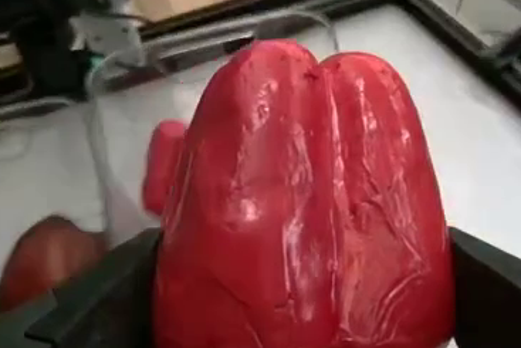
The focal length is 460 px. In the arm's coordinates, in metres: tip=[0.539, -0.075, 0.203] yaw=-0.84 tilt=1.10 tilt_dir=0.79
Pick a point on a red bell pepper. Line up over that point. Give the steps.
Red bell pepper: at (301, 219)
Spot straight below the gripper: (300, 247)
Error right in the picture: about 0.001 m
Error up in the picture: about -0.010 m, after correcting for the viewing angle (in raw pixels, the point is above the landing spot)
Picture right, in the arm's axes = (cos(yaw), sin(yaw)) = (cos(-0.84), sin(-0.84)) = (0.667, -0.745)
Picture up, in the arm's axes = (-sin(yaw), cos(yaw)) = (0.745, 0.667)
Move = error right * picture right + error up * picture up = 0.001 * (0.667, -0.745) + (-0.010) * (0.745, 0.667) = (-0.007, -0.007) m
Goal = tip + move = (0.539, -0.075) + (-0.007, -0.007) = (0.532, -0.082) m
Distance to move = sqrt((-0.007)^2 + (-0.007)^2) = 0.010 m
Lined up already (within 0.02 m)? 0.010 < 0.02, so yes
